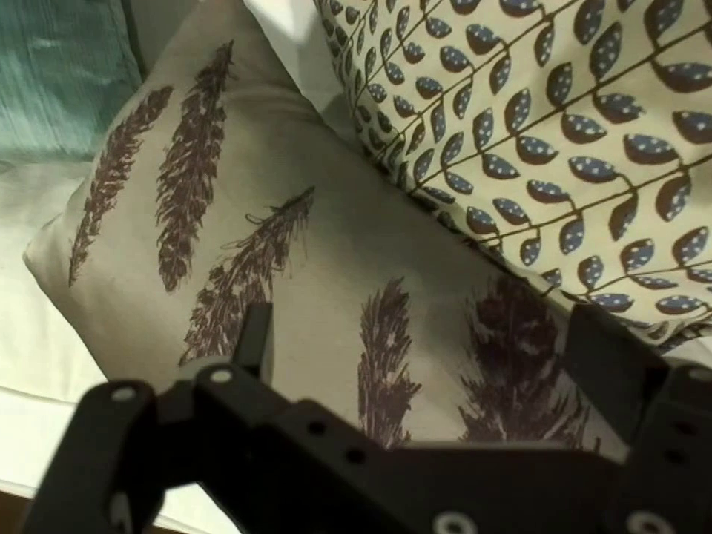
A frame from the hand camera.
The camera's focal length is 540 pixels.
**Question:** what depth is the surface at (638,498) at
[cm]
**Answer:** ~7.6cm

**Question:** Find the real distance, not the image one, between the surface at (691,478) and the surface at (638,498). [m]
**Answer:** ~0.013m

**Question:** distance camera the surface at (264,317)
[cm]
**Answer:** ~14.5cm

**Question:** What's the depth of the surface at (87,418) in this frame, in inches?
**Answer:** ~3.8in

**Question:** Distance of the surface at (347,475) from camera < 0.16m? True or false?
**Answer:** true

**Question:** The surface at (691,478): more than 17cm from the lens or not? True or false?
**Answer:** false

